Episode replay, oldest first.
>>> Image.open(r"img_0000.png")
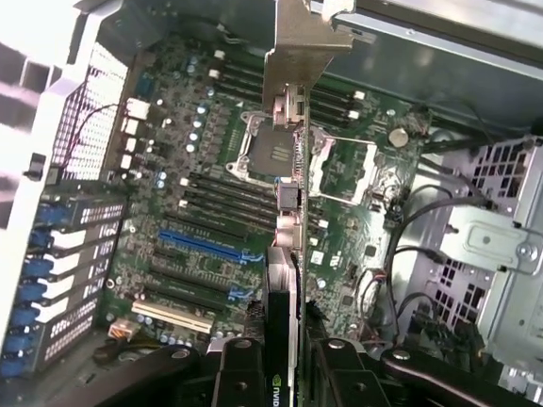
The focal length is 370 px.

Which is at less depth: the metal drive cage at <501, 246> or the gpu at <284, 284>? gpu
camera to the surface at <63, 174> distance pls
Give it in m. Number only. 0.293
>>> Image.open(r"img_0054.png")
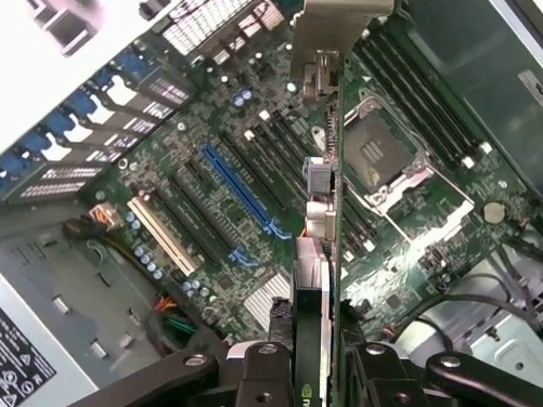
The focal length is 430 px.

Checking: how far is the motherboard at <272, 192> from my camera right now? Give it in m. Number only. 0.389
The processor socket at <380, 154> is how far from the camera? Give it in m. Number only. 0.382
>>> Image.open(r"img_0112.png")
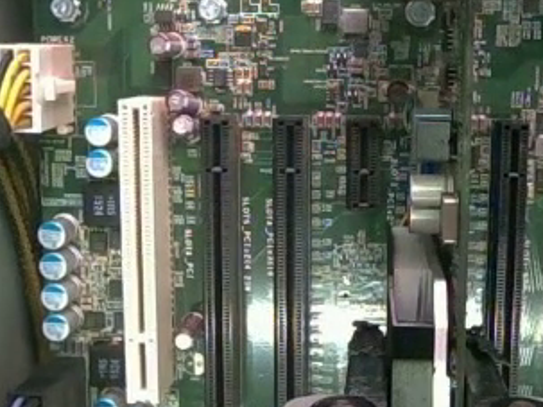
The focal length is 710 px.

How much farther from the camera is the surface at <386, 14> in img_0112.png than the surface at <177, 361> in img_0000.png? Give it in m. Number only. 0.096
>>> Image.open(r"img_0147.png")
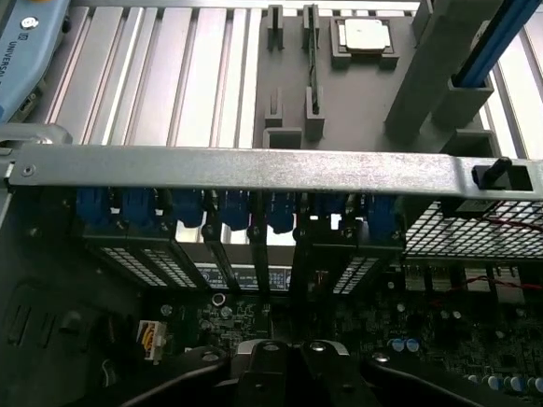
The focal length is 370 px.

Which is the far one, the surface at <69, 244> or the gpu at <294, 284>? gpu at <294, 284>
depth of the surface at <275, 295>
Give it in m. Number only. 0.256
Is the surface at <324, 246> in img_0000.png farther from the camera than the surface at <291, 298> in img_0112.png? Yes.
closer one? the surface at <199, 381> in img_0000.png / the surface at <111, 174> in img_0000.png surface at <199, 381> in img_0000.png
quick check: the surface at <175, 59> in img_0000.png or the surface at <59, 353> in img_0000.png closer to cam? surface at <59, 353> in img_0000.png
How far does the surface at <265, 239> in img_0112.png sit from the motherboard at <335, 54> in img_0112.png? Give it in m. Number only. 0.057
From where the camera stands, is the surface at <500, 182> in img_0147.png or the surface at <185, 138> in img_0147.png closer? surface at <500, 182> in img_0147.png
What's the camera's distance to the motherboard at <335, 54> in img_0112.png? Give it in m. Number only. 0.195
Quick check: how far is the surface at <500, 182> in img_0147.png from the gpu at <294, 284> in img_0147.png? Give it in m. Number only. 0.132
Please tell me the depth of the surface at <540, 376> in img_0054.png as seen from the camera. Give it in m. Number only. 0.311
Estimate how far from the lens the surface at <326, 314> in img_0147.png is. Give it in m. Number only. 0.251
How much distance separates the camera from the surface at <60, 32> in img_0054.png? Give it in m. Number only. 0.379
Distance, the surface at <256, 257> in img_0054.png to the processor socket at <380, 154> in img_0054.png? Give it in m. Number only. 0.148
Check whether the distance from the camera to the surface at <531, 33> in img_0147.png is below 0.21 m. No.
